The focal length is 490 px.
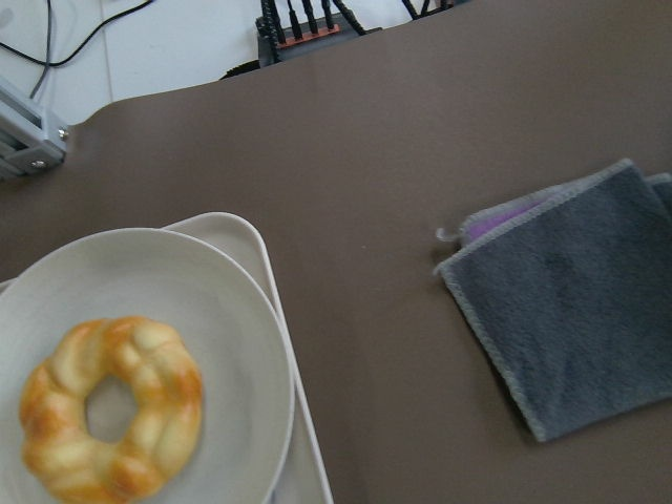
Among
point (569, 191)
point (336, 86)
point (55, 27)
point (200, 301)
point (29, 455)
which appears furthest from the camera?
point (55, 27)

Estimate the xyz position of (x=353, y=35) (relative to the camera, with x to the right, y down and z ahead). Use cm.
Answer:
(1.4, -18.7, 42.1)

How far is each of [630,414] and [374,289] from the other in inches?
5.91

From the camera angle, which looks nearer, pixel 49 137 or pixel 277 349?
pixel 277 349

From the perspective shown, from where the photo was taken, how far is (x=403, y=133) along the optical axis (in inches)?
12.32

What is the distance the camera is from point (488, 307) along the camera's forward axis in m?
0.272

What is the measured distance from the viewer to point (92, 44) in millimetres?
492

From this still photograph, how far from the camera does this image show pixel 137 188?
1.074 feet

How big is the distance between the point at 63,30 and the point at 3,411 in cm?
39.7

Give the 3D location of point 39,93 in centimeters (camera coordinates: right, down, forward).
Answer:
(-29.7, -15.6, 48.3)

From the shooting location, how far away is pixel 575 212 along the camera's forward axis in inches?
10.88

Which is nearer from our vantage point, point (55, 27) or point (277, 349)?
point (277, 349)

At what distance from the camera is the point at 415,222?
296mm

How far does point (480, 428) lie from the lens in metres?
0.262

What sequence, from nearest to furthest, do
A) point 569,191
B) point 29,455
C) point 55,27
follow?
point 29,455 → point 569,191 → point 55,27

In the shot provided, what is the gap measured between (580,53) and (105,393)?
0.366m

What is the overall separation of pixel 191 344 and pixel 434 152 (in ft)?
0.627

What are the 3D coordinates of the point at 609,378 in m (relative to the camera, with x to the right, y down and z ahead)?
(0.141, 0.067, 0.252)

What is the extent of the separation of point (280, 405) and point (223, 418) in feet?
0.113

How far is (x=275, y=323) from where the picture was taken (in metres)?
0.288

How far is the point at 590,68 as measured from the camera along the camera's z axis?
1.013 ft

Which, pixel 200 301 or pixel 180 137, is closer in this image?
pixel 200 301
